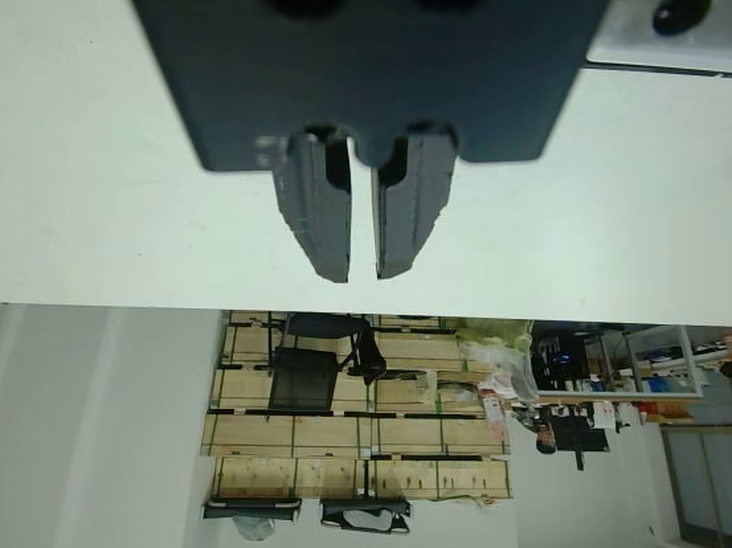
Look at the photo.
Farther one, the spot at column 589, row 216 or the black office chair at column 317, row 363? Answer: black office chair at column 317, row 363
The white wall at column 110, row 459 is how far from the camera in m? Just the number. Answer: 2.23
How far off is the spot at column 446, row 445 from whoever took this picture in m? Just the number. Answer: 2.80
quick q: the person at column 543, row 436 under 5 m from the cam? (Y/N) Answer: Y
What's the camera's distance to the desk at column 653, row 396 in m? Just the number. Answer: 3.02
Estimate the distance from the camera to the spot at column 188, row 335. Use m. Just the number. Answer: 2.50
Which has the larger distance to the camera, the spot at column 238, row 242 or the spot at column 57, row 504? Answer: spot at column 57, row 504
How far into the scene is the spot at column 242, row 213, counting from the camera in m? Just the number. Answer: 0.33
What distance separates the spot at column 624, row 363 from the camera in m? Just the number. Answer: 3.89
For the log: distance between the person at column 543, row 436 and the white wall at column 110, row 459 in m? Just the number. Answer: 3.39
